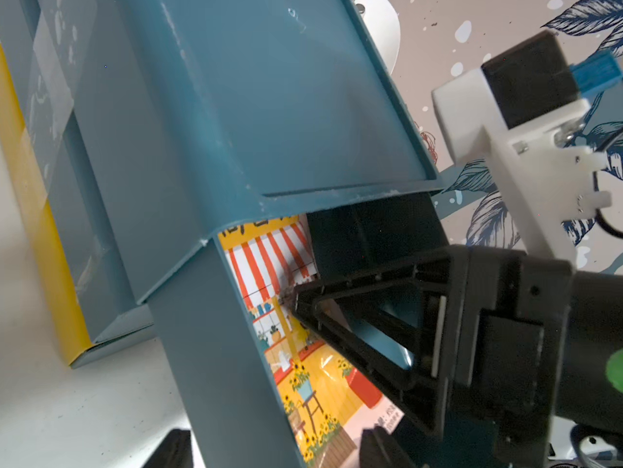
Prompt: How deep is the yellow strip at (75, 342) relative to the fingertips, in the gripper's pointing direction?
[A] 0.258 meters [B] 0.158 meters [C] 0.096 meters
Response: C

Prompt: Sideways adjustment for the yellow strip at (75, 342)?
[A] left 0.127 meters [B] right 0.127 meters
Response: A

